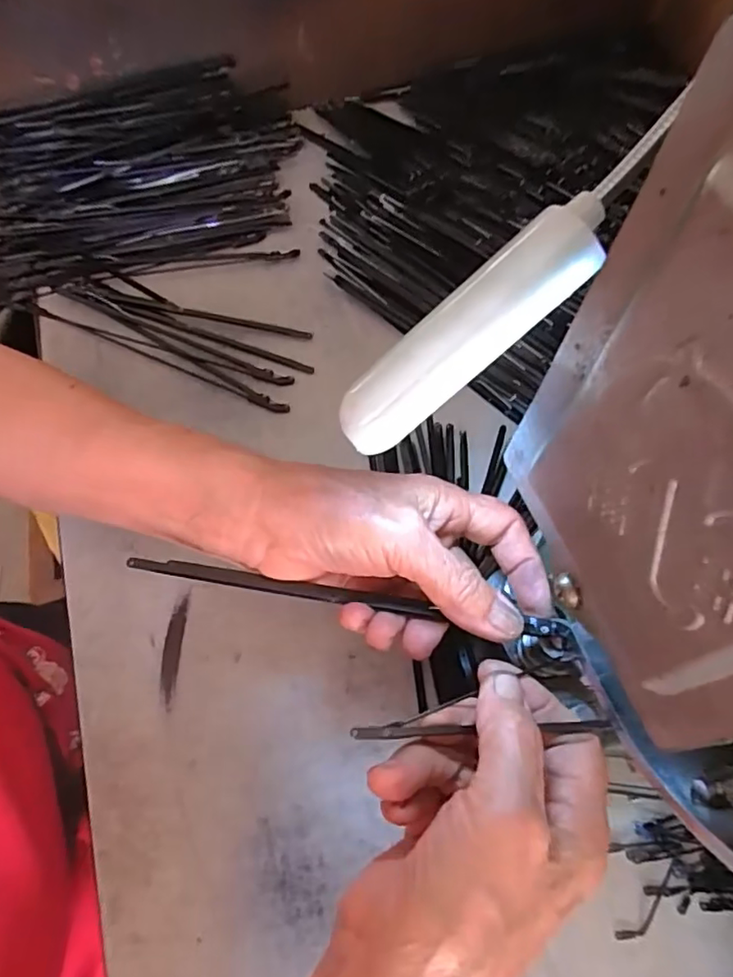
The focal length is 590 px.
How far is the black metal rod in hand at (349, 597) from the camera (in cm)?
25.0
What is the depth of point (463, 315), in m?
0.15
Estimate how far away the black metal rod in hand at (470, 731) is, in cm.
22.3
